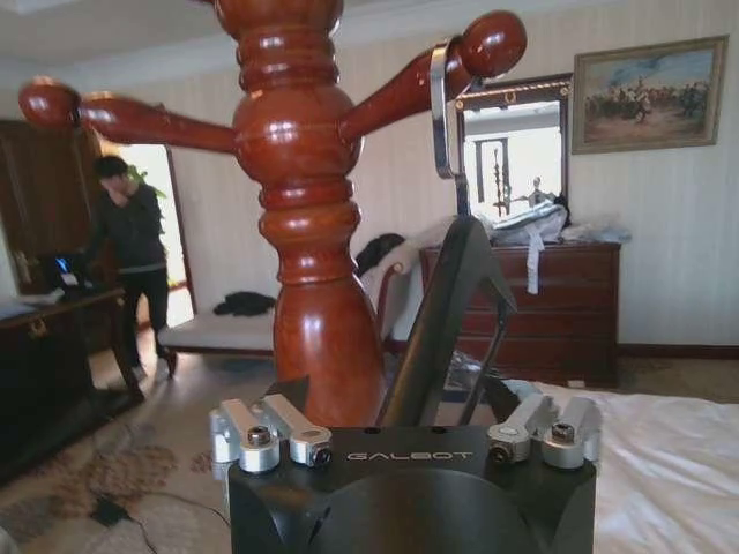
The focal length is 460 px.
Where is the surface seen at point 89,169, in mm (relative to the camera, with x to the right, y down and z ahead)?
(-2503, -1013, 3999)

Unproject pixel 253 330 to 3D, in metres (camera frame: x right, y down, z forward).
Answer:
(-0.840, 0.336, 3.227)

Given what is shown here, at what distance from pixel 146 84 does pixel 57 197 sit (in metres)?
1.198

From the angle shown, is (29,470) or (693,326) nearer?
(29,470)

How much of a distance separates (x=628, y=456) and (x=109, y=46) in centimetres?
418.5

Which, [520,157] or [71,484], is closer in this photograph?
[71,484]

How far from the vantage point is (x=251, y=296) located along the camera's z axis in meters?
3.785

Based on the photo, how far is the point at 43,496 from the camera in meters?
2.142

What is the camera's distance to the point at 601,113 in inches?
113.88

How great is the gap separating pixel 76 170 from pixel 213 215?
130.5 centimetres

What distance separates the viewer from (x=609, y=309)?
269.9cm

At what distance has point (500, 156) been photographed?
121.61 inches

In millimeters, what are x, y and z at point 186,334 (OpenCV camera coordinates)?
(-1348, 370, 3300)

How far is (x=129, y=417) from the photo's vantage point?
287.5cm

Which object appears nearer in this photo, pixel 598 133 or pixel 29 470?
pixel 29 470

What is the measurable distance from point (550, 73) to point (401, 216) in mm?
1353

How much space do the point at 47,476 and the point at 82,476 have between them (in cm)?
19.2

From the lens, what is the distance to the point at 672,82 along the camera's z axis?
2.755 m

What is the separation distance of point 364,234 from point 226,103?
1516mm

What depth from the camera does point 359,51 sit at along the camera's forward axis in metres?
3.206

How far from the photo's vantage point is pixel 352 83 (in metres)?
3.268
